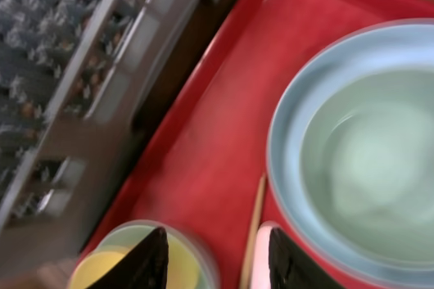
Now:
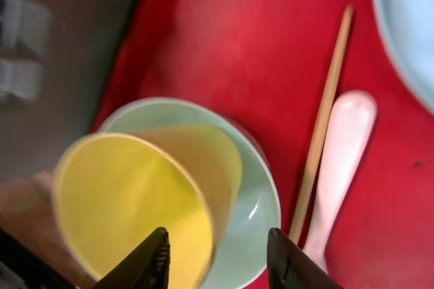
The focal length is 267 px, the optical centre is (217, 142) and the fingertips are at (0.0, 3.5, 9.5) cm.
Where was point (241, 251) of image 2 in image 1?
out of view
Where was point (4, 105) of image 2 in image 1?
[38, 220]
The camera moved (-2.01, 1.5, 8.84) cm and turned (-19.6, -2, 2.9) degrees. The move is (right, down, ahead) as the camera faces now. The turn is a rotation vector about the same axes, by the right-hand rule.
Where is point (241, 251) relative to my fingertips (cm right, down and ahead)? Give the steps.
Match in image 1: out of view, so can't triangulate
Estimated depth ≈ 17.2 cm
Right of the camera = (x - centre x) · depth / focal length = (241 - 217) · 17.2 / 267 = 1.5 cm
Down from the camera = (y - centre y) · depth / focal length = (251 - 142) · 17.2 / 267 = 7.0 cm
From the fingertips = (right, down, depth) - fingertips = (1.5, 7.0, 17.2) - (0.0, 3.5, 9.5) = (1.5, 3.5, 7.7) cm
Between the fingers? no
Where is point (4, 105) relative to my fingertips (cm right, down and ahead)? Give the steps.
Match in image 1: (38, 220)
Lens distortion: small
With the camera's turn undone = (38, 220) rotated by (19.6, 2, -2.9) degrees = (60, 134)
Parallax in x = 60 - 4 = 56 px
Pixels from centre = 60 - 217 = -157 px
Depth = (focal length · move right - pixels from centre · move ahead) / parallax = (267 · (-2.01) - (-157) · 8.84) / 56 = (-536.67 - (-1387.88)) / 56 = 851.21 / 56 = 15.2 cm
Right of the camera ≈ -12.3 cm
Down from the camera ≈ -2.2 cm
From the fingertips = (right, down, depth) - fingertips = (-12.3, -2.2, 15.2) - (0.0, 3.5, 9.5) = (-12.3, -5.7, 5.7) cm
Between the fingers? no
